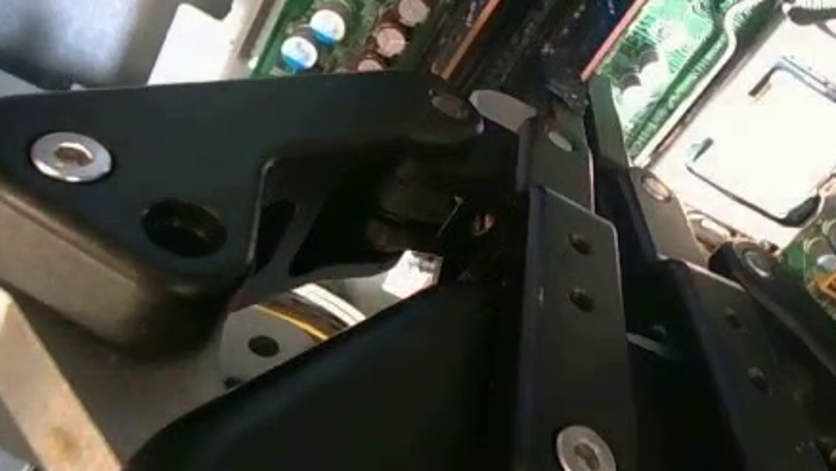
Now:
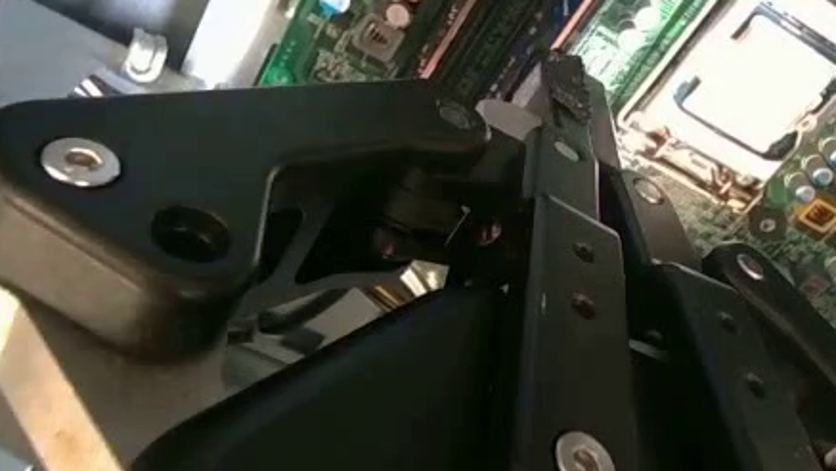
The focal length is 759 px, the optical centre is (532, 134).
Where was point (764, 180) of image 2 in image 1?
[781, 247]
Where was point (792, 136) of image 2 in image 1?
[814, 201]
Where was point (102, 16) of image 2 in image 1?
[43, 65]
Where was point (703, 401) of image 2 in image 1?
on the gripper
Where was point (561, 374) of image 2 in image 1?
on the gripper
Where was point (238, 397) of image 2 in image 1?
on the gripper
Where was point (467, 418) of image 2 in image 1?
on the gripper
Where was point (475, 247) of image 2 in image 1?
on the gripper
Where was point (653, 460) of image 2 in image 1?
on the gripper
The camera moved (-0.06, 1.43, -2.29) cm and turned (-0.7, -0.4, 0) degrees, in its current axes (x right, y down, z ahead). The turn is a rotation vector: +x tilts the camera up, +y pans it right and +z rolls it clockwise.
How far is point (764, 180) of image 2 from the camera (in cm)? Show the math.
In image 1: (781, 247)
Lens distortion: small
Without the rotation = (781, 247) rotated by (0.7, 0.4, 0) degrees = (786, 238)
Parallax in y = 238 - 180 = 58 px
Pixels from centre = 238 - 134 = 104 px
Depth = (focal length * move down - pixels from centre * move ahead) / parallax = (759 * 1.43 - 104 * (-2.29)) / 58 = (1085.37 - (-238.16)) / 58 = 1323.53 / 58 = 22.8 cm
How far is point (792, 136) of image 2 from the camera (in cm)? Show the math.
In image 1: (814, 201)
Lens distortion: small
Without the rotation = (814, 201) rotated by (0.7, 0.4, 0) degrees = (820, 192)
Parallax in y = 192 - 136 = 56 px
Pixels from centre = 192 - 134 = 58 px
Depth = (focal length * move down - pixels from centre * move ahead) / parallax = (759 * 1.43 - 58 * (-2.29)) / 56 = (1085.37 - (-132.82)) / 56 = 1218.19 / 56 = 21.8 cm
